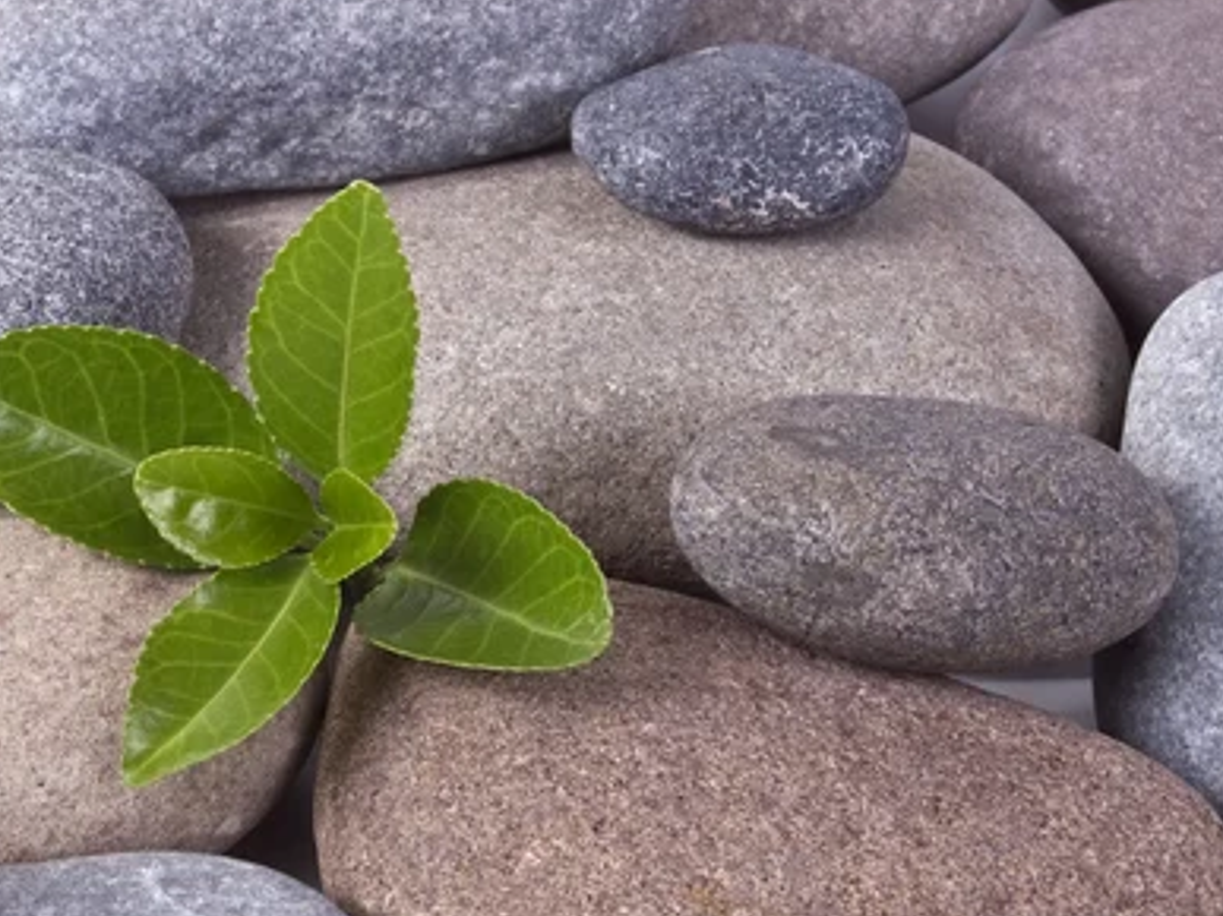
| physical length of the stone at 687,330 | 13.2 centimetres |
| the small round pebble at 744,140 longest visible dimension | 4.7 centimetres |
